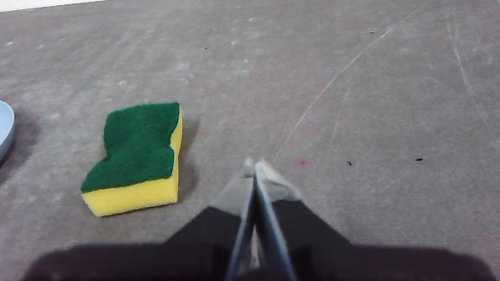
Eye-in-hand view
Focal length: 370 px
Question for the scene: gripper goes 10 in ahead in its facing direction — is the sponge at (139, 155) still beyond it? No.
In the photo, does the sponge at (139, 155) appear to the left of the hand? Yes.
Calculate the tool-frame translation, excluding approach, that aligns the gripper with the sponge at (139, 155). Left: 3.5 in, down: 2.9 in.
